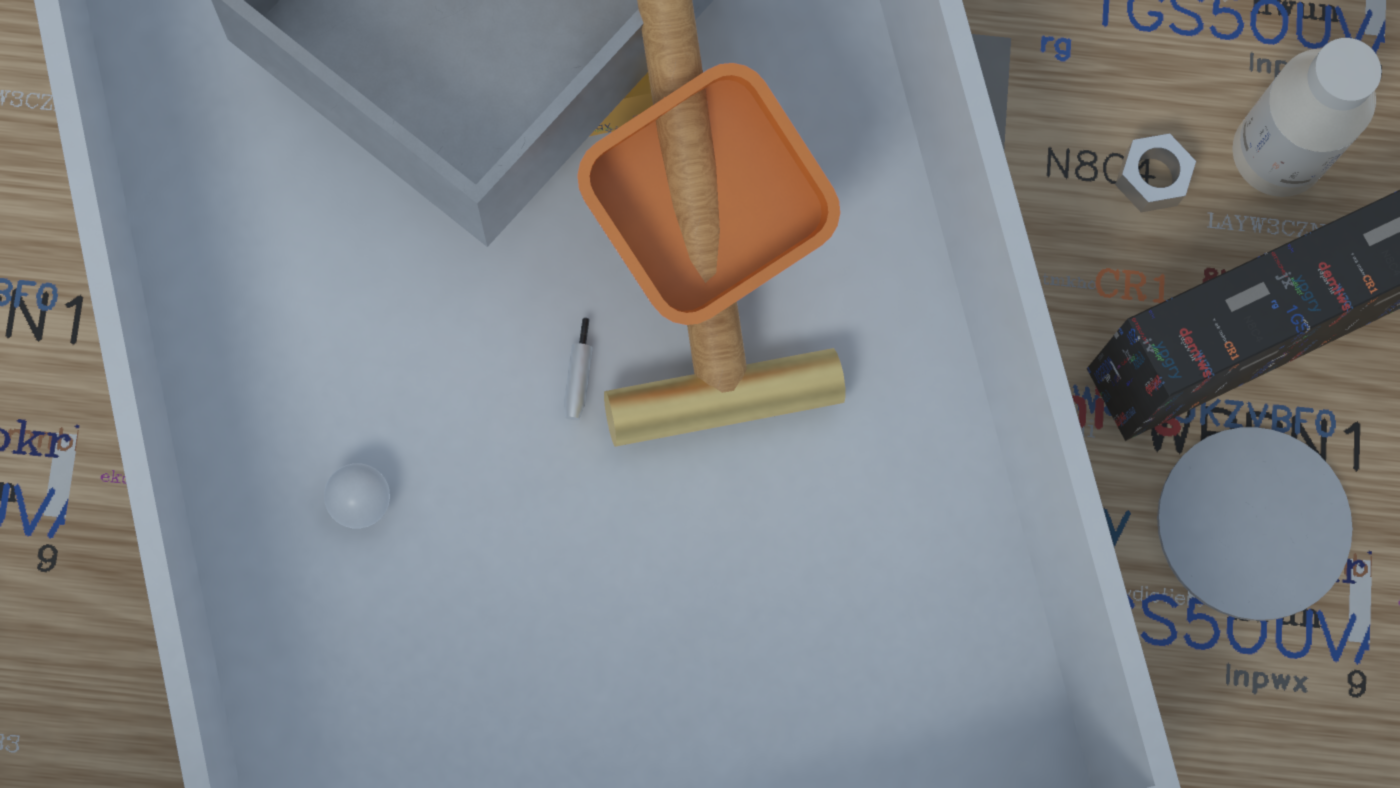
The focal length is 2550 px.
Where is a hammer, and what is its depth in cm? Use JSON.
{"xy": [697, 216], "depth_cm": 116.4}
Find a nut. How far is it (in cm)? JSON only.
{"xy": [1167, 156], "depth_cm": 124.6}
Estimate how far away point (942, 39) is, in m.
1.150
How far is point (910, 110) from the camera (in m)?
1.249
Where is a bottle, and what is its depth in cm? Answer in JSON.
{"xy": [1308, 117], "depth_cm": 117.0}
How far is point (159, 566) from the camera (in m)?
1.062
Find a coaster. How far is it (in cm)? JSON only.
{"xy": [1254, 524], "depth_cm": 121.1}
